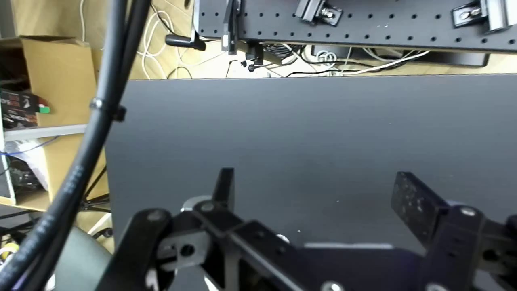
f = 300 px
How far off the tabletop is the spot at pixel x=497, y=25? 3.0 centimeters
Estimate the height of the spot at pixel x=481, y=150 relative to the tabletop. 0.0 centimeters
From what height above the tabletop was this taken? 51.4 centimeters
